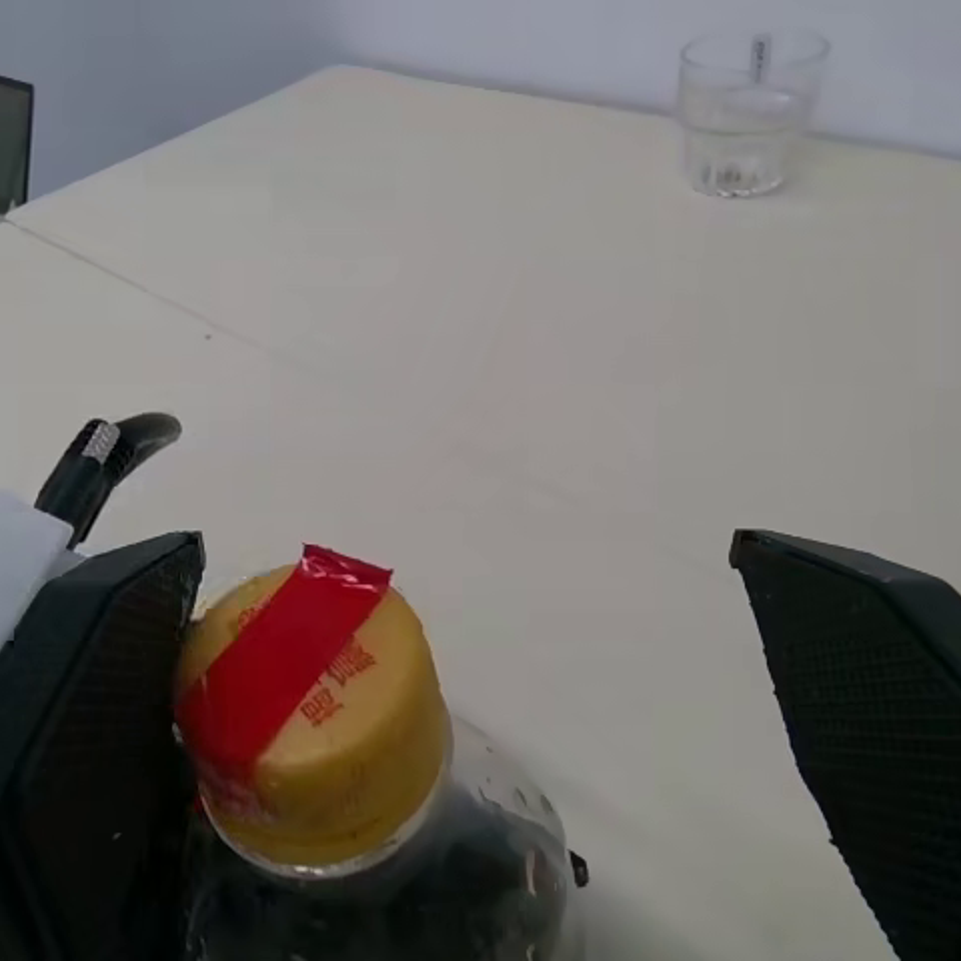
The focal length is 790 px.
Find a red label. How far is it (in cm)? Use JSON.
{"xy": [235, 709], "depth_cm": 8.1}
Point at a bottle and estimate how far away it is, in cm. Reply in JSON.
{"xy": [383, 835], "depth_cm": 8.4}
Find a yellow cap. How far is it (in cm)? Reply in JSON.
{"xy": [351, 765], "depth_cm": 7.7}
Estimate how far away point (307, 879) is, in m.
0.088
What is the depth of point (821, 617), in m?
0.083
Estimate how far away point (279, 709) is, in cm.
8.0
